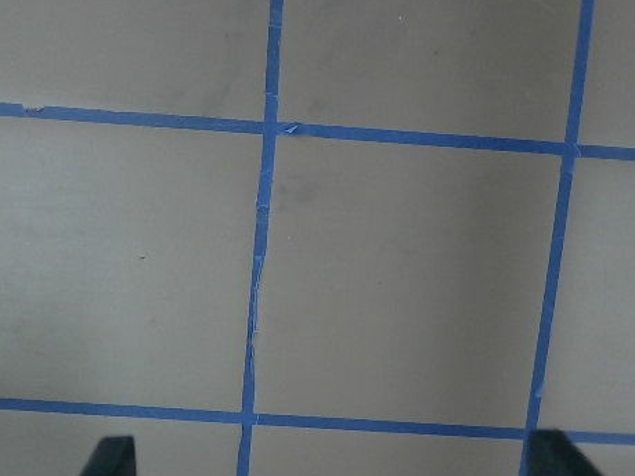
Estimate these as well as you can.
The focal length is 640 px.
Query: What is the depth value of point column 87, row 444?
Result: The camera sees point column 87, row 444 at a depth of 20.7 inches.
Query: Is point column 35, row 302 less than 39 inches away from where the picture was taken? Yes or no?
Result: yes
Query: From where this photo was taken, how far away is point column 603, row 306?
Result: The camera is separated from point column 603, row 306 by 21.3 inches.
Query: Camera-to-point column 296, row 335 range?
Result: The camera is separated from point column 296, row 335 by 20.6 inches.
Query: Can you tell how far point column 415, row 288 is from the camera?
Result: Point column 415, row 288 lies at roughly 20.7 inches from the camera.
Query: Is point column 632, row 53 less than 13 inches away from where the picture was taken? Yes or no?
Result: no
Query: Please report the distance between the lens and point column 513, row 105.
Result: From where the picture was taken, point column 513, row 105 is about 19.9 inches away.
